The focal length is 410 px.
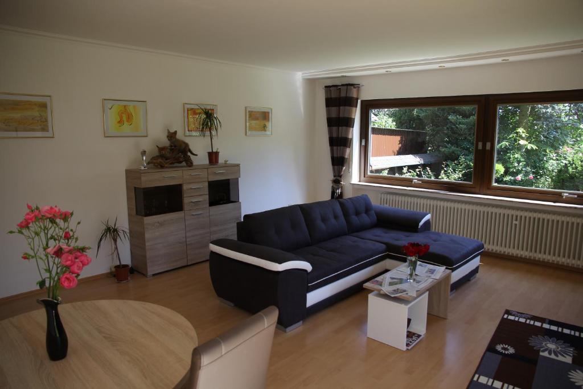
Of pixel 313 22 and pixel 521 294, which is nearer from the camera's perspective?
pixel 313 22

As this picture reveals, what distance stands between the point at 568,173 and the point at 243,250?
160 inches

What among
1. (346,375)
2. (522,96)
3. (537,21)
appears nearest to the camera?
(346,375)

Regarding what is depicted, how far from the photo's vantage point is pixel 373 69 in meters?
5.69

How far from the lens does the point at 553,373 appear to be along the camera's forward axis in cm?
280

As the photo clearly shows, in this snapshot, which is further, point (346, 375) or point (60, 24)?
point (60, 24)

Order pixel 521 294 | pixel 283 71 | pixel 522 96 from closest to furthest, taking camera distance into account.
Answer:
1. pixel 521 294
2. pixel 522 96
3. pixel 283 71

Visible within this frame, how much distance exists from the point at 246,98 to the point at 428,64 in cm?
249

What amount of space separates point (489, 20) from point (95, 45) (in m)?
3.81

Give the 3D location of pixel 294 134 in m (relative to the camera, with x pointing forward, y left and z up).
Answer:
(6.66, -0.05, 0.98)

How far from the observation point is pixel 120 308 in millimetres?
2008

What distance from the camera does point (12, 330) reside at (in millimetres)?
1823

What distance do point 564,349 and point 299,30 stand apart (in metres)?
3.38

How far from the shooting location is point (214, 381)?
1290 mm

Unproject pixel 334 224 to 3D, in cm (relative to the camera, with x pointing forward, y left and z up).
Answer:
(459, -48, -34)

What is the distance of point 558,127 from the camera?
4906 millimetres

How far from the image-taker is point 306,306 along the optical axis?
3432 mm

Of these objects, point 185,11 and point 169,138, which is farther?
point 169,138

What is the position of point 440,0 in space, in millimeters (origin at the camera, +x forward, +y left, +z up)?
(2883, -1053, 1364)

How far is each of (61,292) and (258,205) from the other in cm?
287

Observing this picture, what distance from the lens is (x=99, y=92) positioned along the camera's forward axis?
4.38m

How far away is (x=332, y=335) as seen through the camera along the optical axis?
330 centimetres

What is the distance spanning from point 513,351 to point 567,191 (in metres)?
2.78
